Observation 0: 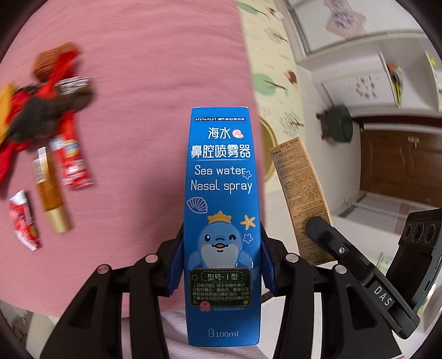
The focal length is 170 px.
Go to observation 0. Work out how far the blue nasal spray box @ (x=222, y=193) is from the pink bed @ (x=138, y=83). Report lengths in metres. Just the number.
0.214
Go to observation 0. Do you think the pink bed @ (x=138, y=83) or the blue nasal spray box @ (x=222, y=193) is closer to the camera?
blue nasal spray box
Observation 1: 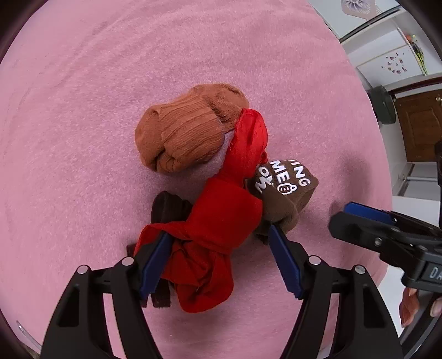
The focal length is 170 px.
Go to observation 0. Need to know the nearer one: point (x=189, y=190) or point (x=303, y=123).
point (x=189, y=190)
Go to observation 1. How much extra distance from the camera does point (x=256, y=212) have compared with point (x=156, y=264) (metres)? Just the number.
0.028
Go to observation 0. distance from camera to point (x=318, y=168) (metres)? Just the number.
1.248
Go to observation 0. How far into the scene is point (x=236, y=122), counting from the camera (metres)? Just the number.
0.113
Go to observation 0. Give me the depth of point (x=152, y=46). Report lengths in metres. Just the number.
0.186
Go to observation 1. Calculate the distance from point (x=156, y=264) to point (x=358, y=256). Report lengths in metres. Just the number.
0.260
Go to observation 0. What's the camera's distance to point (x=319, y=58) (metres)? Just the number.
0.866
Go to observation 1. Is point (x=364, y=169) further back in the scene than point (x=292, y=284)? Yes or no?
yes
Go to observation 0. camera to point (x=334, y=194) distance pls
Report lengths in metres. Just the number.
1.457
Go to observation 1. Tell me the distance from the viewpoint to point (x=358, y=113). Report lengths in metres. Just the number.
0.170
